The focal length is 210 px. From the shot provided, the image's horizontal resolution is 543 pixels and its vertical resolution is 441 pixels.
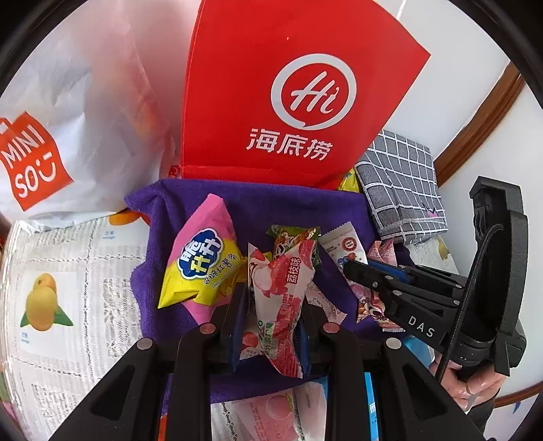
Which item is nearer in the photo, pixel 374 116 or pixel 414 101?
pixel 374 116

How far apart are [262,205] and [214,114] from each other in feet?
0.40

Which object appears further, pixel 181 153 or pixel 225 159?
pixel 225 159

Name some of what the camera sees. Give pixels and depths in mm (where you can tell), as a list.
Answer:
- purple cloth (272, 207): 254 mm
- red-and-white lychee snack packet (282, 288): 87 mm
- white plastic bag (68, 119)
- pink-and-yellow chip bag (200, 258): 136 mm
- red paper bag (288, 85): 143 mm
- fruit-print table cover (61, 288)

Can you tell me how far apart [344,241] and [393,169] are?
0.887 ft

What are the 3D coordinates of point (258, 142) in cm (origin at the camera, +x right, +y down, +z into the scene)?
(-0.9, -9.5, 19.7)

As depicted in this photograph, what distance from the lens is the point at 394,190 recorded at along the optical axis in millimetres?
301

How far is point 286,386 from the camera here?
135 mm

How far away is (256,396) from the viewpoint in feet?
0.42

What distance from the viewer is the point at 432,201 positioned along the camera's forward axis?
0.39 meters

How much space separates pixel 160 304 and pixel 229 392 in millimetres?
85

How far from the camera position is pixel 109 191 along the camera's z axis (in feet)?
0.51

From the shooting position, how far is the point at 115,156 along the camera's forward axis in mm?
137

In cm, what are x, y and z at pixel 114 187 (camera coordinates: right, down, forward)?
(-14.9, -4.7, 15.9)

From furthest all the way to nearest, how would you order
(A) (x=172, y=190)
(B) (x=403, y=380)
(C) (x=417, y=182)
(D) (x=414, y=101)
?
(C) (x=417, y=182), (D) (x=414, y=101), (A) (x=172, y=190), (B) (x=403, y=380)

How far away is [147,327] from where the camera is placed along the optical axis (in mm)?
128

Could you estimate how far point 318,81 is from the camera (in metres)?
0.14

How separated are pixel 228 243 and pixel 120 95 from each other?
151 millimetres
